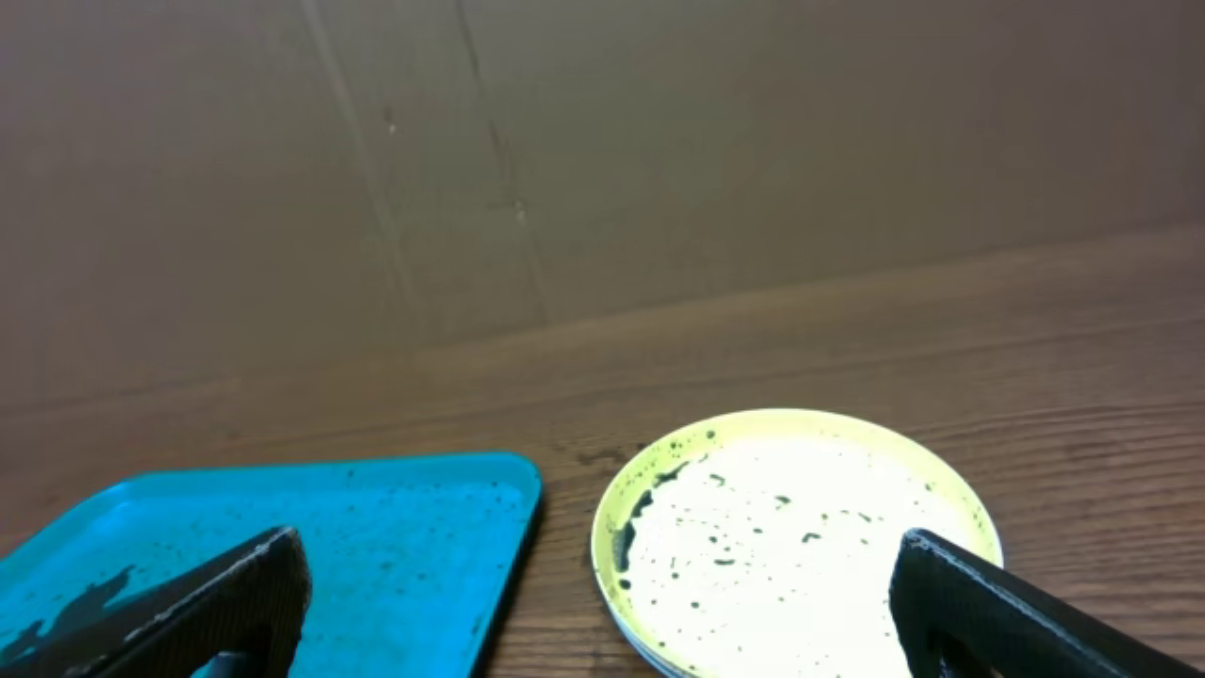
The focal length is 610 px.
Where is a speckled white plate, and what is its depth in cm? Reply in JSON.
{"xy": [759, 509], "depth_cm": 32.7}
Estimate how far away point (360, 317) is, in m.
0.669
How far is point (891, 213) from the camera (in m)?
0.542
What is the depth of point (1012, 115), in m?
0.494
